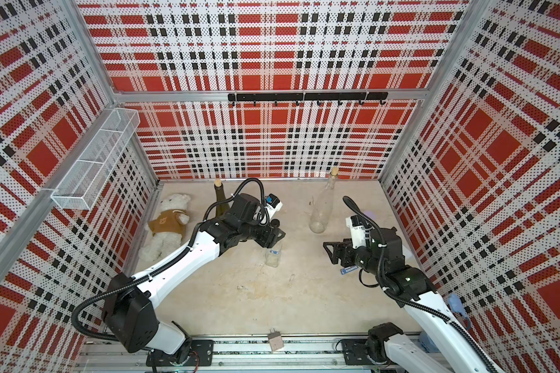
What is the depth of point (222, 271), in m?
0.921
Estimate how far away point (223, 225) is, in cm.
57.7
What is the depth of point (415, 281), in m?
0.520
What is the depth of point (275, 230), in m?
0.698
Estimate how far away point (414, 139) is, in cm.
102.6
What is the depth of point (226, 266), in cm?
94.7
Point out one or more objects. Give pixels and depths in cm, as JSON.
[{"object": "small beige plug adapter", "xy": [276, 341], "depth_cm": 75.3}, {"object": "white teddy bear brown shirt", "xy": [167, 230], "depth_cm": 97.2}]
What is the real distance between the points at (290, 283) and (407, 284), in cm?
44.8
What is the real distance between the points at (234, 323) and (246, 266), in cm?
20.7
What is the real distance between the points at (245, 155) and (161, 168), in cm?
43.7
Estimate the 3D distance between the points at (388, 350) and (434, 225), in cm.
53.8
